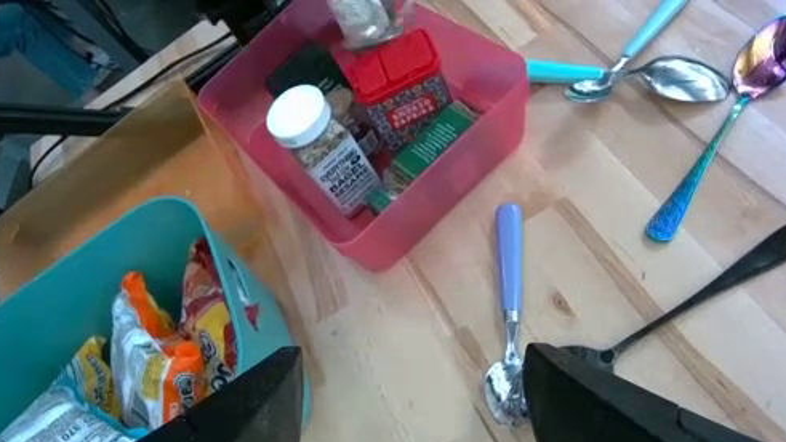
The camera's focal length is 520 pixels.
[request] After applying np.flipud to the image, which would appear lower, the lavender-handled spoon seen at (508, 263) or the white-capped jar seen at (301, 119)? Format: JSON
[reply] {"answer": "the white-capped jar"}
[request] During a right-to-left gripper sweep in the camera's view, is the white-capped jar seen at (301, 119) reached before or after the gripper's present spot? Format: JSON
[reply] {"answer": "after"}
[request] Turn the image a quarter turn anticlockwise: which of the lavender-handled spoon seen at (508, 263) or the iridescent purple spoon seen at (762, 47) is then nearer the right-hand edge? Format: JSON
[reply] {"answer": "the lavender-handled spoon"}
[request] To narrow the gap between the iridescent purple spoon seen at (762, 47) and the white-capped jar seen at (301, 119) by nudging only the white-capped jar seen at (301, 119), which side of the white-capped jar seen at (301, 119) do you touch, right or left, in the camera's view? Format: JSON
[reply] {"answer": "left"}
